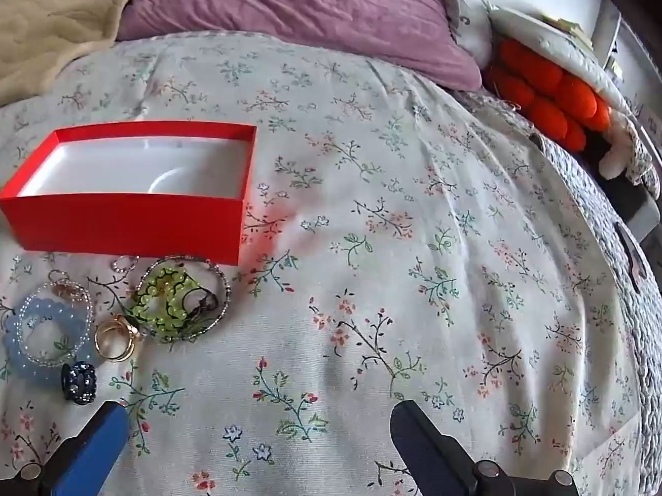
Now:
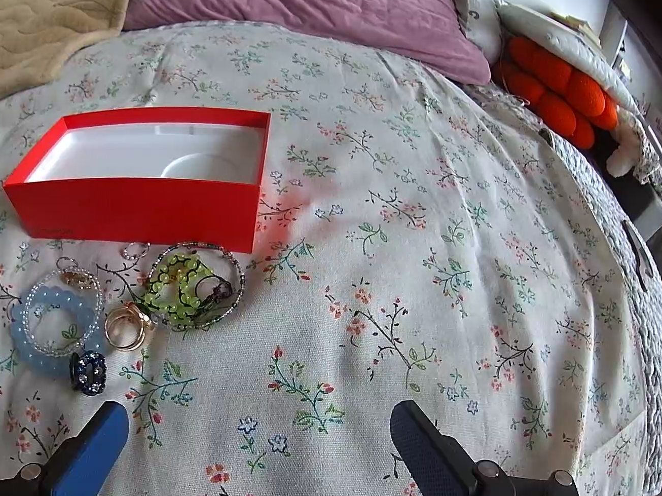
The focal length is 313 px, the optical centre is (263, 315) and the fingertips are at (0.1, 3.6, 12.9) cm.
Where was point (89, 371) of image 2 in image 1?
[80, 381]
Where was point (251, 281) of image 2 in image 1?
[236, 293]
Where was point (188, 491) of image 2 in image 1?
out of view
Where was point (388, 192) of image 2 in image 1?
[375, 202]
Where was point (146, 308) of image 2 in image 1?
[135, 320]
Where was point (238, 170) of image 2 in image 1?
[224, 185]
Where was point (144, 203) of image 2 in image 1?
[132, 218]
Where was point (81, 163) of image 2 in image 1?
[72, 177]
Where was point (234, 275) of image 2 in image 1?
[220, 288]
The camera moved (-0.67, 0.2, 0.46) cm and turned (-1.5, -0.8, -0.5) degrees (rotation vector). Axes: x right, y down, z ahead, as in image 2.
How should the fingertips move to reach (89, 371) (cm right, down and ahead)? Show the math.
Same point in image 1: (80, 381)
Lens distortion: too large to triangulate
Depth ~ 15.6 cm
Right of the camera ~ -9.9 cm
Down from the camera ~ 3.1 cm
Offset = (right, down, depth) - fingertips = (-9.9, 3.1, 15.6) - (0.1, 3.6, 12.9) = (-10.0, -0.5, 2.7) cm
If I closed now, would that point be between the fingertips? no
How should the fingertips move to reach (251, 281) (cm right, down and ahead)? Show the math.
Same point in image 1: (236, 293)
Lens distortion: small
With the camera's turn undone = (236, 293) rotated by (1.5, 0.8, 0.5) degrees = (241, 285)
Parallax in x = 241 - 251 = -10 px
Pixels from centre = 241 - 263 = -22 px
Depth = (focal length * move right - pixels from centre * move ahead) / parallax = (313 * (-0.67) - (-22) * 0.46) / (-10) = (-209.71 - (-10.12)) / (-10) = -199.59 / (-10) = 20.0 cm
Right of the camera = (x - centre x) * depth / focal length = (251 - 263) * 20.0 / 313 = -0.8 cm
Down from the camera = (y - centre y) * depth / focal length = (281 - 315) * 20.0 / 313 = -2.2 cm
Offset = (right, down, depth) - fingertips = (-0.8, -2.2, 20.0) - (0.1, 3.6, 12.9) = (-0.9, -5.8, 7.1) cm
If I closed now, would that point be between the fingertips? no
